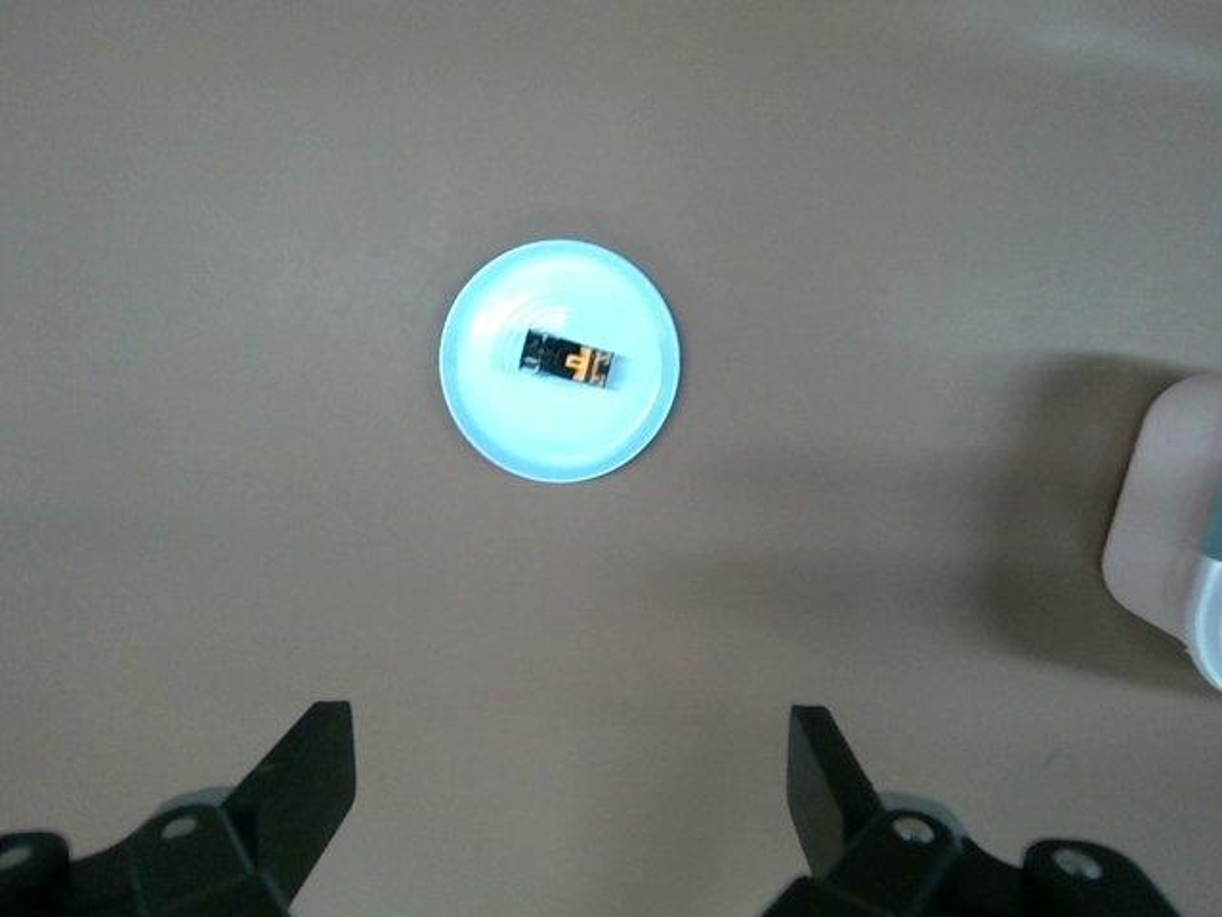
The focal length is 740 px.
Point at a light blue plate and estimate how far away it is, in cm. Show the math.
Position in the image: (558, 430)
Endpoints: (559, 241), (559, 482)
Size in the image = 482 - 241 = 241 px
True size ≈ 18.6 cm
Depth = focal length · true size / size in the image = 740 · 18.6 / 241 = 57.1 cm
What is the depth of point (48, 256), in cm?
58.5
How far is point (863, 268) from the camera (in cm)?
57.8
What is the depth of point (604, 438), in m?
0.590
